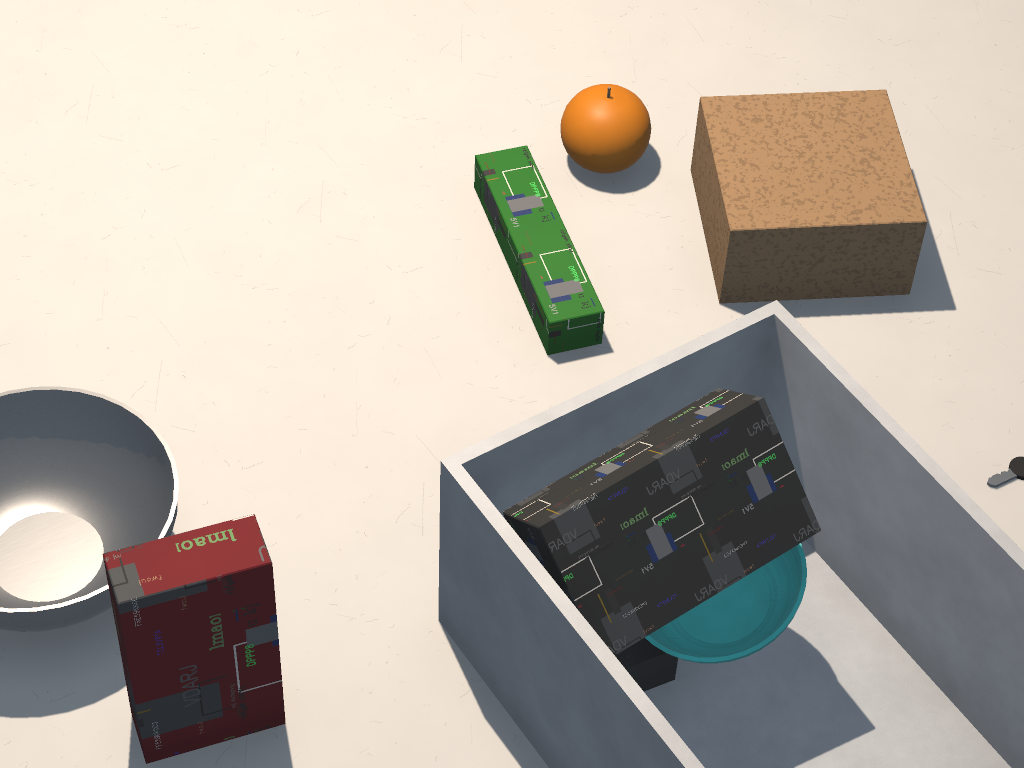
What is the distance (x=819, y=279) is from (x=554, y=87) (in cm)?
30.9

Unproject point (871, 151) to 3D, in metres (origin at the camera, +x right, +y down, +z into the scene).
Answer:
(0.274, -0.177, 1.670)

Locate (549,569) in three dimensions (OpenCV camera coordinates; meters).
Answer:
(0.023, 0.111, 1.315)

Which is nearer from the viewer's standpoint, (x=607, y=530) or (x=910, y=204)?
(x=607, y=530)

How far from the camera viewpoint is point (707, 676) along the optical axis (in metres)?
1.442

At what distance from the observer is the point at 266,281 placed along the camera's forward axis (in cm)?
166.9

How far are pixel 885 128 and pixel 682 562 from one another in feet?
1.664

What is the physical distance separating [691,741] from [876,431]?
9.14 inches

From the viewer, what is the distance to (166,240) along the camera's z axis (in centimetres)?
169.4

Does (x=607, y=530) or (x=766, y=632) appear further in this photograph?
(x=766, y=632)

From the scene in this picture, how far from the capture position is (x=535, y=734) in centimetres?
139.3

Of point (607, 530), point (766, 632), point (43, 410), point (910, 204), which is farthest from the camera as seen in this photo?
point (910, 204)

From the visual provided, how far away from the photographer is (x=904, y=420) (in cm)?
159.8

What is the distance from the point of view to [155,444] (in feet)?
4.857

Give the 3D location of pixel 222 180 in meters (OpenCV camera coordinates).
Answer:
(-0.230, -0.162, 1.740)

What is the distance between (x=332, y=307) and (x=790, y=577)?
1.435 feet

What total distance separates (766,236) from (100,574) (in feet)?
1.775

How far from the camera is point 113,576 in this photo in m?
1.269

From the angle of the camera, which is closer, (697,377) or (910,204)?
(697,377)

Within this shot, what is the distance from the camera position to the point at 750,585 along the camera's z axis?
142.9 centimetres

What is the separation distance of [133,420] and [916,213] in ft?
1.949

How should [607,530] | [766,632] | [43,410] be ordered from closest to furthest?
1. [607,530]
2. [766,632]
3. [43,410]

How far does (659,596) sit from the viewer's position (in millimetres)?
1323
